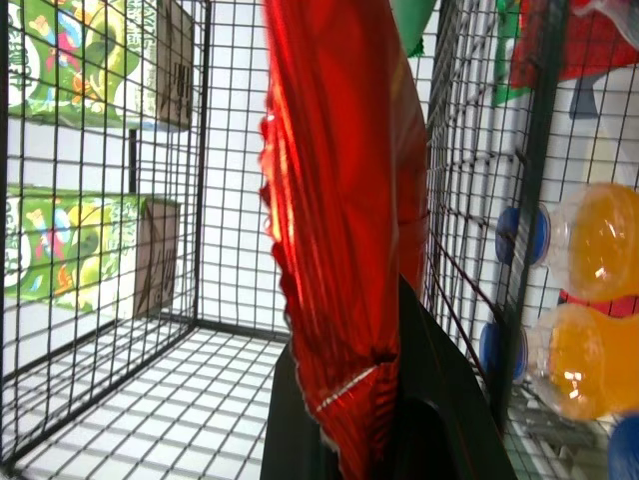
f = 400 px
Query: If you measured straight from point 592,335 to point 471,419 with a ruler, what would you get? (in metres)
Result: 0.200 m
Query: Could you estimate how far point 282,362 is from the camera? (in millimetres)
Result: 72 mm
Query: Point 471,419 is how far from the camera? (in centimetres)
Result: 6.3 cm
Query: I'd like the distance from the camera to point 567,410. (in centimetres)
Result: 23.1 cm
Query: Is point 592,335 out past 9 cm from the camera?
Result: yes
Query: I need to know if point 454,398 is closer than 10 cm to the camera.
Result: yes
